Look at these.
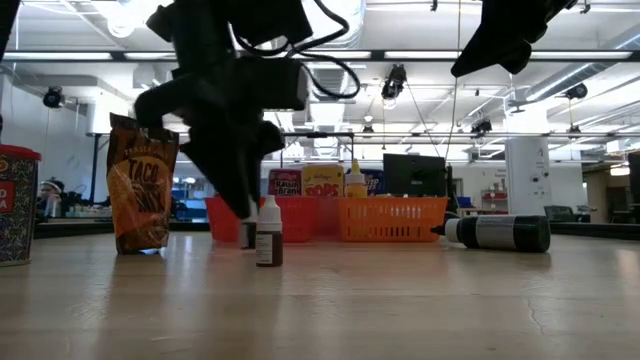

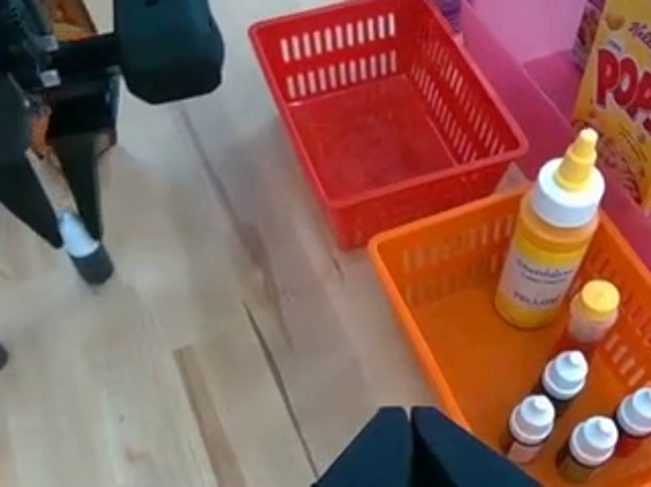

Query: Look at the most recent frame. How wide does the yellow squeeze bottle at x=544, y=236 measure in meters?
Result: 0.032 m
